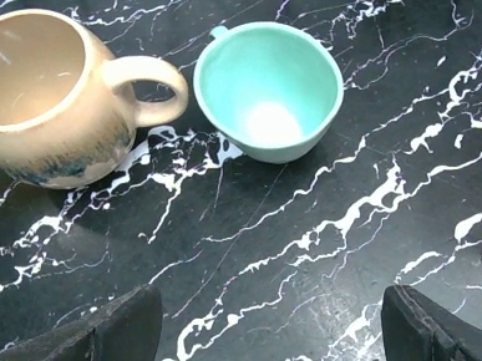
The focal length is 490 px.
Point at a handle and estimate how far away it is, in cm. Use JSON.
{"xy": [130, 69], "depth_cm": 28.6}
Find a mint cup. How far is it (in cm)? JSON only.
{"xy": [268, 85], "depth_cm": 34.2}
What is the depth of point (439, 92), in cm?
36.1
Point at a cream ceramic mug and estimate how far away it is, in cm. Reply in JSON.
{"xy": [41, 97], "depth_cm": 33.2}
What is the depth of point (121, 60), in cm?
28.8
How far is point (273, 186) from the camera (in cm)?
34.3
